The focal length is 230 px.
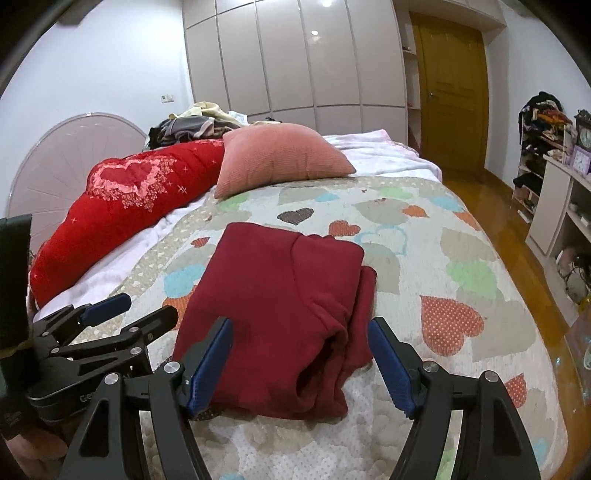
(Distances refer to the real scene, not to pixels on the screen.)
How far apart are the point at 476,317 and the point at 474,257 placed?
138 mm

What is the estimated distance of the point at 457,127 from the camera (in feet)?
6.325

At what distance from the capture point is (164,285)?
14.10 inches

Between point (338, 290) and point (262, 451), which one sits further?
point (338, 290)

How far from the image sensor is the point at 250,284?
24.5 cm

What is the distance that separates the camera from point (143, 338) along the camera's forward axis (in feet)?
0.356

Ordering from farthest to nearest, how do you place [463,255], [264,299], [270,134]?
[270,134] > [463,255] > [264,299]

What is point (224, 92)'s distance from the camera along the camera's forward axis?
1769 millimetres

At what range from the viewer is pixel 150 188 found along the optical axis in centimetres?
56.1

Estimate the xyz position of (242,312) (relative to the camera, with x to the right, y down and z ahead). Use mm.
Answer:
(-55, 51, 222)

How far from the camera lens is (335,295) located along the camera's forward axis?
0.226m

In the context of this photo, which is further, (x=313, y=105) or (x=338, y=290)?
(x=313, y=105)

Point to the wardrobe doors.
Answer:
(296, 55)

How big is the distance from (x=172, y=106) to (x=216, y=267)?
2307 millimetres

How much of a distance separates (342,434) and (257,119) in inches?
95.38

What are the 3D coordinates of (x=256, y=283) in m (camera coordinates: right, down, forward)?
(-0.044, 0.024, 0.245)

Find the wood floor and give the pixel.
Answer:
(517,259)

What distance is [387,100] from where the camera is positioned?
156.6 cm

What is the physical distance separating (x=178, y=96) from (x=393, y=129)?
2153mm
